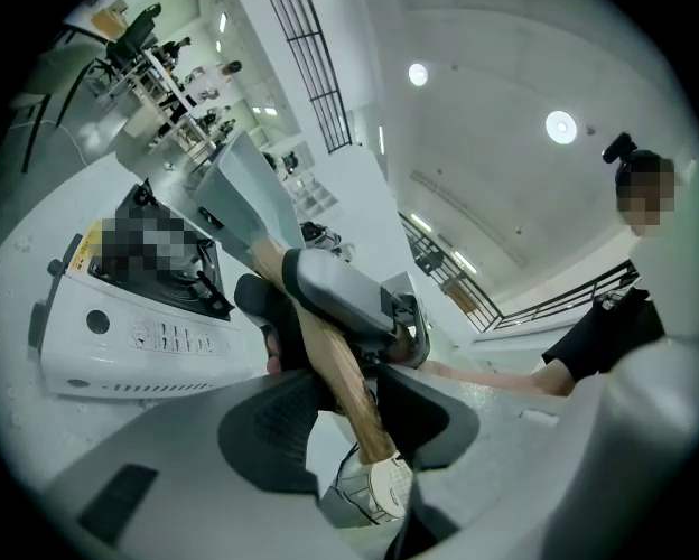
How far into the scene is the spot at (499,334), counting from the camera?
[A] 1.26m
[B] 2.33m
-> [B] 2.33m
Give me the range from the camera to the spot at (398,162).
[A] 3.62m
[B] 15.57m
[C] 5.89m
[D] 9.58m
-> [C] 5.89m
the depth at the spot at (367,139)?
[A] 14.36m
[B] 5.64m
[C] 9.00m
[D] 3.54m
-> [B] 5.64m
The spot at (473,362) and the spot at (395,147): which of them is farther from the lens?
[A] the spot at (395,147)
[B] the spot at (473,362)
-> [A] the spot at (395,147)
